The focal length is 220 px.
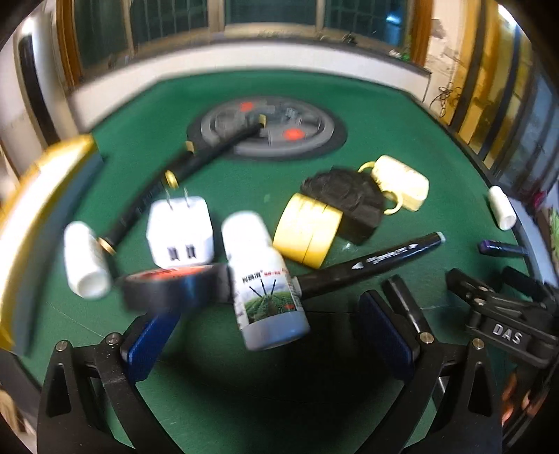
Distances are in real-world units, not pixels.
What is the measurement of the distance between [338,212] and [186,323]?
0.381 ft

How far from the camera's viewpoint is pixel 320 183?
0.514 ft

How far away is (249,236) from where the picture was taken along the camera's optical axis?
0.123 meters

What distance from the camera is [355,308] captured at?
125mm

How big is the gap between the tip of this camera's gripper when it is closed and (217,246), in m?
0.049

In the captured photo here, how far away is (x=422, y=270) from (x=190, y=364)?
0.179 m

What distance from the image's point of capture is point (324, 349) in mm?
110

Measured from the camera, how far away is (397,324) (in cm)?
7.3

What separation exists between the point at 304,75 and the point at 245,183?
0.499 m

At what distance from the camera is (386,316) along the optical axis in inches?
3.17

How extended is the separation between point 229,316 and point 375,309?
3.29 inches

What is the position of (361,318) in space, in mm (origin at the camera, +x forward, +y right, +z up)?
(105, 51, -49)

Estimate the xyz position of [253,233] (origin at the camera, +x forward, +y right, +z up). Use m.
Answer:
(0.124, -0.009, -0.002)

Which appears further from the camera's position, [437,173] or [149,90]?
[149,90]

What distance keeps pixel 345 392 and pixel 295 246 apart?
94 mm

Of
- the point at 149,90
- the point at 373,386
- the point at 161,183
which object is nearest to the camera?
the point at 373,386

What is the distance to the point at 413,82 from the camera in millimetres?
921

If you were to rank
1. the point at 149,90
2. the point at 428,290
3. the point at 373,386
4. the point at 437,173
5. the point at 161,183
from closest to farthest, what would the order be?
the point at 373,386, the point at 428,290, the point at 161,183, the point at 437,173, the point at 149,90

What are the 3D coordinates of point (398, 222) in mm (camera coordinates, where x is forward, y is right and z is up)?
(169, 116, 7)

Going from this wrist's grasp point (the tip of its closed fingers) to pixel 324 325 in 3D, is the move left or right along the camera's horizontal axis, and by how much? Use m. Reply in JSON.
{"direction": "right", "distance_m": 0.034}

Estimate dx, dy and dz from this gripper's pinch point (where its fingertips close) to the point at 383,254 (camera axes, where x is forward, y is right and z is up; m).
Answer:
(0.002, 0.078, 0.018)

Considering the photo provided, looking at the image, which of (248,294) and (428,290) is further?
(428,290)

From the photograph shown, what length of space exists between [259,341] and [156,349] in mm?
48

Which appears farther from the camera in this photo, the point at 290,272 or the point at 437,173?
the point at 437,173

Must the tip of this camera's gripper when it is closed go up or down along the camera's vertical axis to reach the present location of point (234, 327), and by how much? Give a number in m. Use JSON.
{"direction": "down", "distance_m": 0.023}

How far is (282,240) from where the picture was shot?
0.123 meters

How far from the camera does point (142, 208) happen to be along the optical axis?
0.169m
